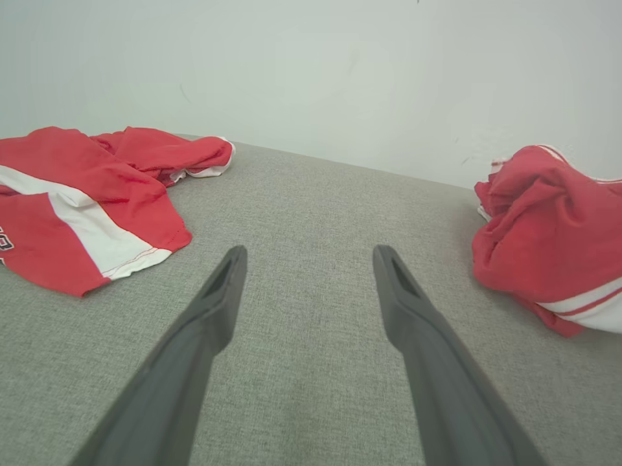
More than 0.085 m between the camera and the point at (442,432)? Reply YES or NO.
NO

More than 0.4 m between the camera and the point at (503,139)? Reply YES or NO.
YES

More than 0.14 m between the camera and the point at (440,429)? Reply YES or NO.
NO

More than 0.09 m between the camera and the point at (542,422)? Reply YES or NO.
YES

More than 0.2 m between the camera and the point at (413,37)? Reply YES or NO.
YES

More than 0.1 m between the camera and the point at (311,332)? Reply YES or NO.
YES

